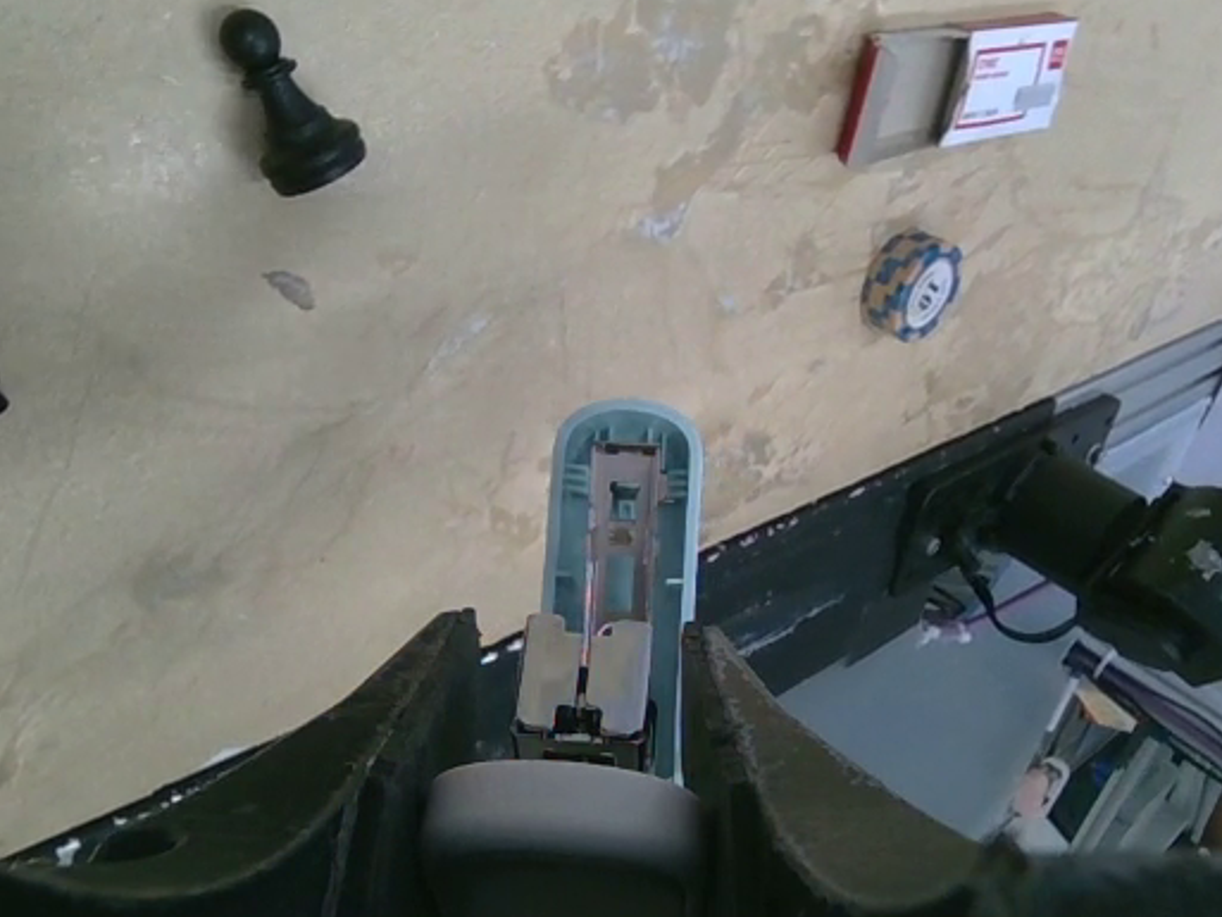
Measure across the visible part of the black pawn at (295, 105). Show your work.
True size: about 3.2 cm
Opposite edges: (266, 16), (322, 185)
Size in the image = sqrt((322 - 266)^2 + (185 - 16)^2) = 178 px
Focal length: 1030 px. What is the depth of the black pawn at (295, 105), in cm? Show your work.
Distance = focal length * true size / size in the image = 1030 * 3.2 / 178 = 18.5 cm
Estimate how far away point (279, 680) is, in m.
0.287
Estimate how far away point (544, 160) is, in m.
0.257
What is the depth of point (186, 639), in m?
0.259
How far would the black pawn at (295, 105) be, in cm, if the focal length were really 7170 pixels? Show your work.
Distance = focal length * true size / size in the image = 7170 * 3.2 / 178 = 128.9 cm
